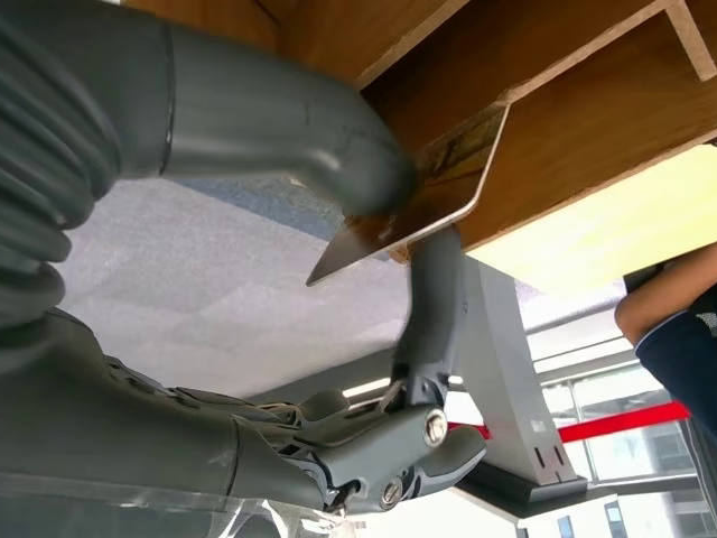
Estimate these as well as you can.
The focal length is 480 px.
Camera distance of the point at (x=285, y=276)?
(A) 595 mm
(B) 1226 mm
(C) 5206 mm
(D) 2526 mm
D

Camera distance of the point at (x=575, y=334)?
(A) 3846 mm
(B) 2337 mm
A

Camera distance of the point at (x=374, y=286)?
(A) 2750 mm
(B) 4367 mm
A

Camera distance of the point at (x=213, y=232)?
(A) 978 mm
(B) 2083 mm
B

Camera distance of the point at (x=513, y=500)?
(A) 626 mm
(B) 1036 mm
B

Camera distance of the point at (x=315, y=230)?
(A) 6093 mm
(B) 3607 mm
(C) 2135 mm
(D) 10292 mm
C

